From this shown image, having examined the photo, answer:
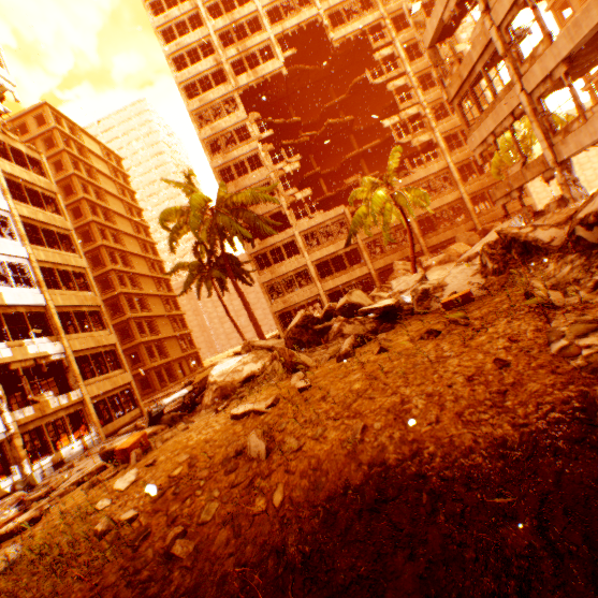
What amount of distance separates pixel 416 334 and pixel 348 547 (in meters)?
3.74

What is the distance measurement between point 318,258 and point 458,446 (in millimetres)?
28987

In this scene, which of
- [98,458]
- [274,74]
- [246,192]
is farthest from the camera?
[274,74]

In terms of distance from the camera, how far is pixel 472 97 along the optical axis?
17.8 m

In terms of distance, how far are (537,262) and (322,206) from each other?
3505cm

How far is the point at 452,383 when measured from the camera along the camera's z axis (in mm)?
4415

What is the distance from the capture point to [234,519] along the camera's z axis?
429 centimetres

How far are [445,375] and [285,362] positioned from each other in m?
4.25

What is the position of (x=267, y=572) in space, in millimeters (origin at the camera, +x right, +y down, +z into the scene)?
(-337, 2913, 3569)

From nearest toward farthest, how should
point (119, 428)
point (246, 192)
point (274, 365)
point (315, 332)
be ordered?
point (274, 365), point (315, 332), point (246, 192), point (119, 428)

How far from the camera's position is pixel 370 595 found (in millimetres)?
3076

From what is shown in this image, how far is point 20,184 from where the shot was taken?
22.0 metres

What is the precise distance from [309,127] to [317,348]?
1460 inches

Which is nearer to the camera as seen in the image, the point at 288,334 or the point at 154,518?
the point at 154,518

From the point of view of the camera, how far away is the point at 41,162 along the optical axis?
2503cm

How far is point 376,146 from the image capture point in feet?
123

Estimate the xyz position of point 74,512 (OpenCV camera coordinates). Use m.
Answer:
(-3.57, 3.40, 5.24)

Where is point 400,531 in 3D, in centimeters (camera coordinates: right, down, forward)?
(99, 229, 335)

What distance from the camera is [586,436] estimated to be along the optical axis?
10.4ft

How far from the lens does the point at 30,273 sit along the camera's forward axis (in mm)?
19614

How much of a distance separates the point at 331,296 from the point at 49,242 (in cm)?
2693

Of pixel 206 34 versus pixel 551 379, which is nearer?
pixel 551 379

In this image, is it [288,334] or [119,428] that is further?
[119,428]
